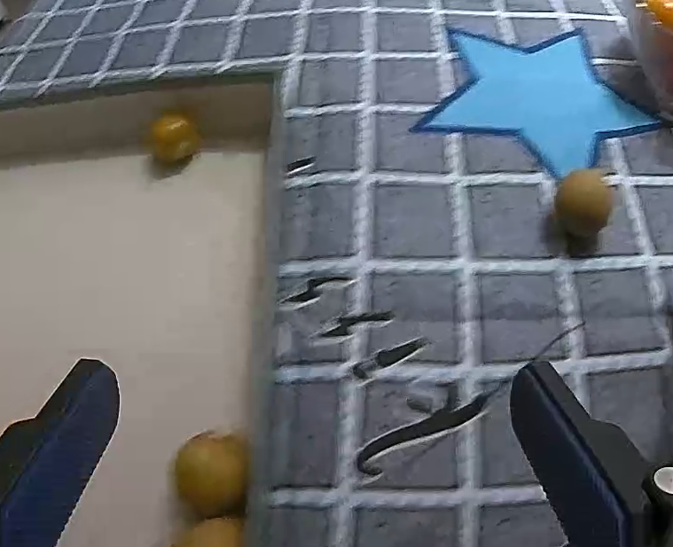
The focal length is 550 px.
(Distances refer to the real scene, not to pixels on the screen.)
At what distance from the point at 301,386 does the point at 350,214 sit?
2.87 inches

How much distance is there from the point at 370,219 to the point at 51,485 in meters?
0.160

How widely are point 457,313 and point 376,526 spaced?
0.258 ft

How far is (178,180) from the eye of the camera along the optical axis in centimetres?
23.1

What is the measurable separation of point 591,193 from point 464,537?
0.129 meters

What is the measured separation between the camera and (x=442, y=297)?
19.5 centimetres

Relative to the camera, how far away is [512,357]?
181 millimetres

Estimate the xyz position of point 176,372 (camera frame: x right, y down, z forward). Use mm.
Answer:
(-56, 36, 185)

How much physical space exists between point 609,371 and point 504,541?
6.9cm

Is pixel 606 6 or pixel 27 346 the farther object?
pixel 606 6

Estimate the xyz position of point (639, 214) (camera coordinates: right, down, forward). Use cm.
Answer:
(12.9, -2.2, 20.6)

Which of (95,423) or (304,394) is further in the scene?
(304,394)

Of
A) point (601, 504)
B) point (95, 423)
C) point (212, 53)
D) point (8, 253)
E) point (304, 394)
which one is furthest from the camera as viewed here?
point (212, 53)

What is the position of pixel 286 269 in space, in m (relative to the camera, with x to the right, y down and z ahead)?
(-0.019, -0.001, 0.206)

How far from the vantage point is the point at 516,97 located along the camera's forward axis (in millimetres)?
245

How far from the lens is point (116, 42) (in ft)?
0.980

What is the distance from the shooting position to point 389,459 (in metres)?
0.166

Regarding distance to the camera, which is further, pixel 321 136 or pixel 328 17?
pixel 328 17

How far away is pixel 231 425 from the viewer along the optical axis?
6.84 inches

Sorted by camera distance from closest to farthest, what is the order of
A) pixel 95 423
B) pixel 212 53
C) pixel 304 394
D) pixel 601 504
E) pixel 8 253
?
pixel 601 504 < pixel 95 423 < pixel 304 394 < pixel 8 253 < pixel 212 53

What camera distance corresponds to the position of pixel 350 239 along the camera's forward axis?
0.689 feet

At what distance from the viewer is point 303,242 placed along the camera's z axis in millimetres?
211

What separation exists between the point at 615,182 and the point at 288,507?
185 millimetres
